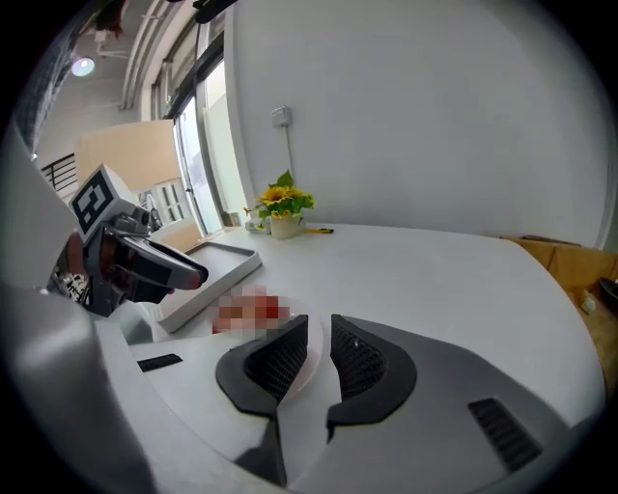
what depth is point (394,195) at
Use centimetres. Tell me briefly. The camera is 49 cm from point (394,195).
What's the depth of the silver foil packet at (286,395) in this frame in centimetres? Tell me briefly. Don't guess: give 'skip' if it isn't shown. skip
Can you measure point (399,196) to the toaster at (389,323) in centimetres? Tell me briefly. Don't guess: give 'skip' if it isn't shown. skip
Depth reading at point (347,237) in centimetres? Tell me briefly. Roughly 41 cm.
